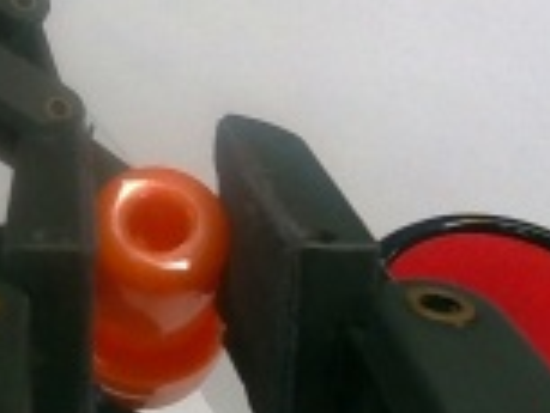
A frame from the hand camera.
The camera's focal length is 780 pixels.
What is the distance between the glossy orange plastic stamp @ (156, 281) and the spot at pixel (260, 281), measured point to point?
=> 14 mm
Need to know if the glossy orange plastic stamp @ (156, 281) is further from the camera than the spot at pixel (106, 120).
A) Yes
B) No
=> B)
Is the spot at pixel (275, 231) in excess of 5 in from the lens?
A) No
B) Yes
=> A)
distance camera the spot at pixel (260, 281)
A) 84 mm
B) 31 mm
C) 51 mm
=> A)
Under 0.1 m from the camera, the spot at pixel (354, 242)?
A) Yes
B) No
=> A)
